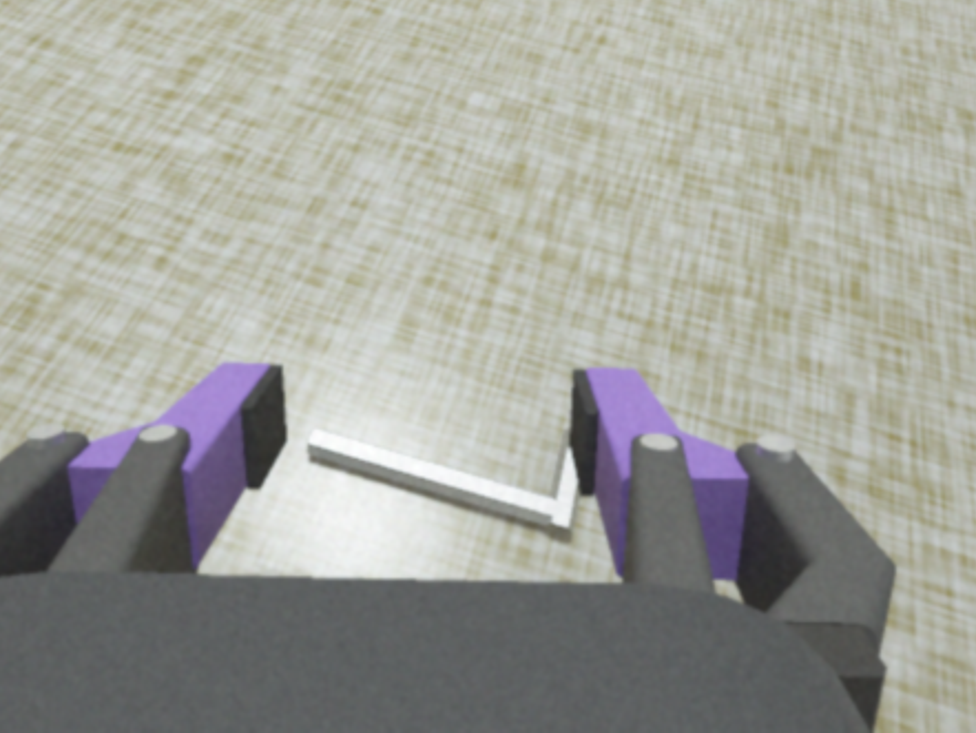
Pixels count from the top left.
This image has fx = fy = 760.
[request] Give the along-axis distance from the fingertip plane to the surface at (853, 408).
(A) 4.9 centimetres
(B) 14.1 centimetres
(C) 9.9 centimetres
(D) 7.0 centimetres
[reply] D
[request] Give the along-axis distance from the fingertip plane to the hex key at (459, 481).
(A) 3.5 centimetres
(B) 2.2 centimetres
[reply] A
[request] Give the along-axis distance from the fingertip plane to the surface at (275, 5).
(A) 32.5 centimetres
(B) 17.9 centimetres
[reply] B
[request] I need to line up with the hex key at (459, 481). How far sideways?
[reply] right by 0.4 centimetres
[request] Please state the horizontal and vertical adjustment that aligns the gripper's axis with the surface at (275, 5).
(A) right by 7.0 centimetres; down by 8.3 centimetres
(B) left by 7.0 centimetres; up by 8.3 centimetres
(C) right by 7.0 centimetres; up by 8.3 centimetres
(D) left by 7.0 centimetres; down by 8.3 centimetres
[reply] B
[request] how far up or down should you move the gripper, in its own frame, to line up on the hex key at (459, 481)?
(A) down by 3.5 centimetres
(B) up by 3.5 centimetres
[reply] A
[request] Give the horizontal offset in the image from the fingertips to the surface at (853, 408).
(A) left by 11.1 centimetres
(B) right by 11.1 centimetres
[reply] B
